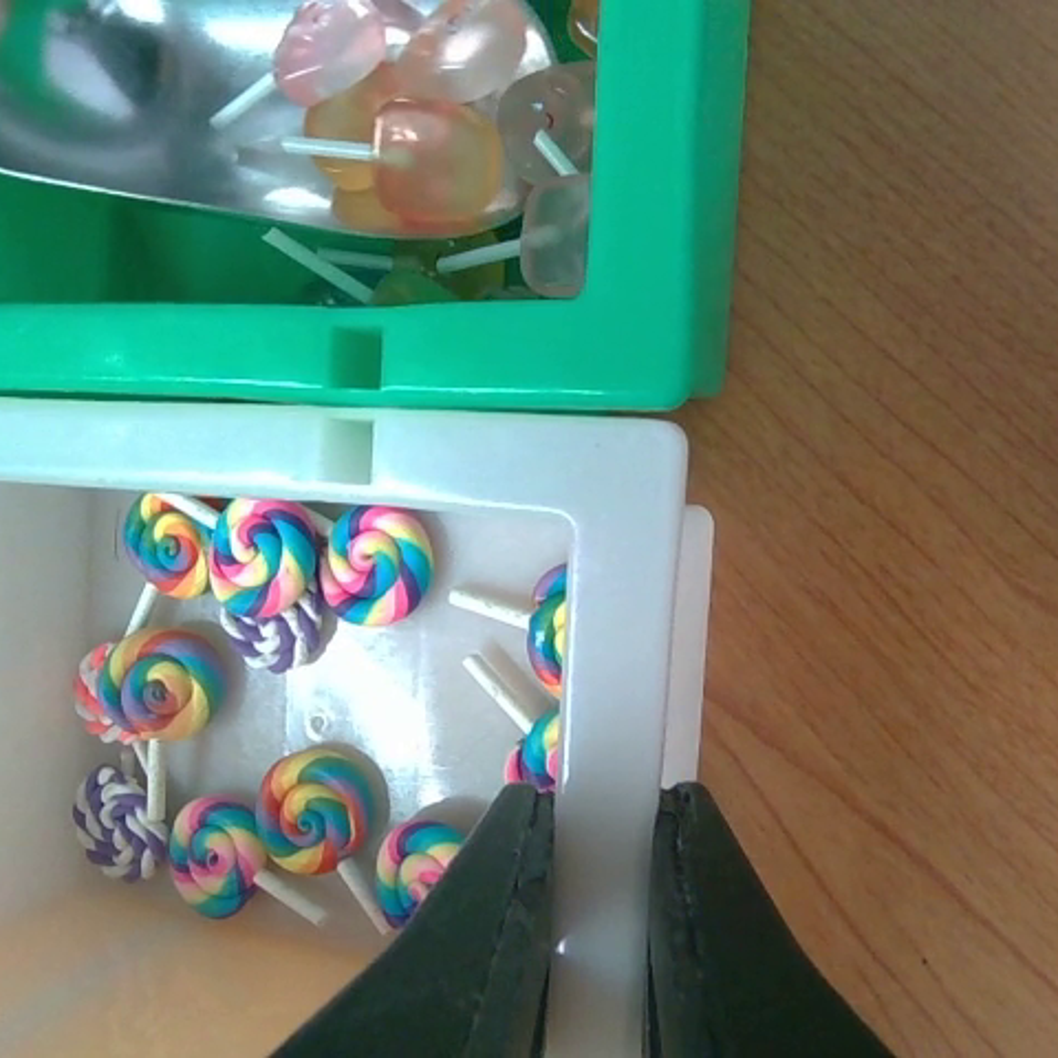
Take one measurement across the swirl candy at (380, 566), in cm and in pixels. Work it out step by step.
Actual size: about 2.3 cm
Endpoints: (320, 566), (433, 566)
Size in pixels = 433 - 320 = 113 px
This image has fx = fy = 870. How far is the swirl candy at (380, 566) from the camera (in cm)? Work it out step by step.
Depth = focal length * actual size / size in pixels = 870 * 2.3 / 113 = 17.7 cm
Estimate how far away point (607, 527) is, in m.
0.08
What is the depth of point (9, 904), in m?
0.18
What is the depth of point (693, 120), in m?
0.08
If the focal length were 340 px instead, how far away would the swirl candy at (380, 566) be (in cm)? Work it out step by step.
Depth = focal length * actual size / size in pixels = 340 * 2.3 / 113 = 6.9 cm
